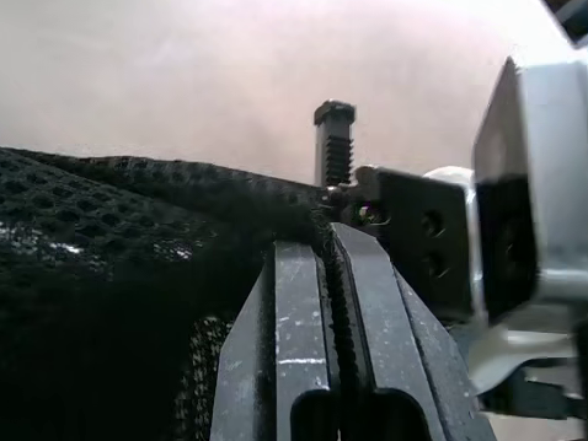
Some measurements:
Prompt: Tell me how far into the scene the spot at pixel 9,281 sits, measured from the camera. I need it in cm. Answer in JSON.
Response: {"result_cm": 8.2}

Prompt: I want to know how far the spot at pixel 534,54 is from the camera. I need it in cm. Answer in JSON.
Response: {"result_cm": 8.9}

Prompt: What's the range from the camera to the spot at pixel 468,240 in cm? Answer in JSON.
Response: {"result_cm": 11.5}

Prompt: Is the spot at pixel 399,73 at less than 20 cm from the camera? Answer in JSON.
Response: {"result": false}

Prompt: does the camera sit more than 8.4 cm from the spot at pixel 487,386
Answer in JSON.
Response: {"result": true}

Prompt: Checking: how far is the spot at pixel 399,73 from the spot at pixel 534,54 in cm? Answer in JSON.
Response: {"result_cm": 21.8}

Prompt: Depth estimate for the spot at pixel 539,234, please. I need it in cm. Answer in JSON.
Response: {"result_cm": 8.3}

